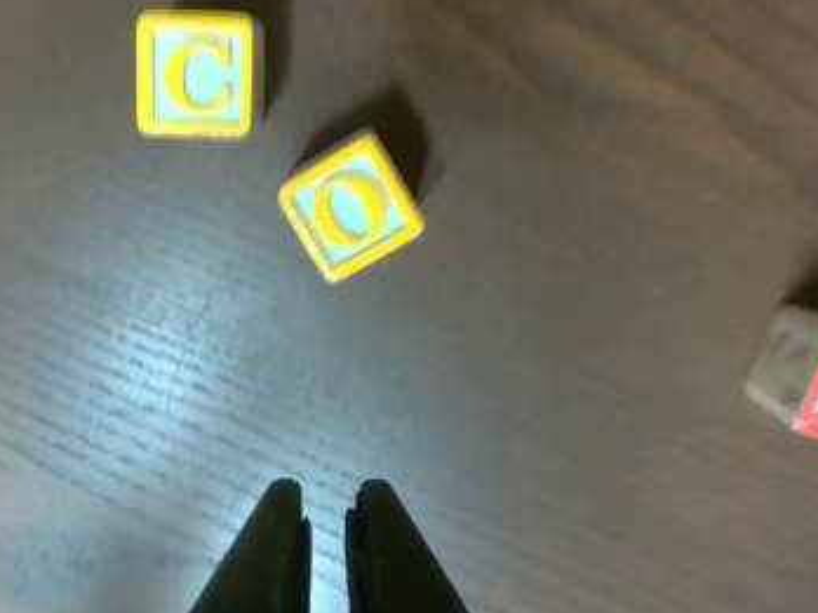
open gripper how much for the yellow block at (x=198, y=45) in inches? Just the number. 1.2
Guess how far the yellow block at (x=198, y=45) is from the lens. Give it in inches. Just the number. 7.6
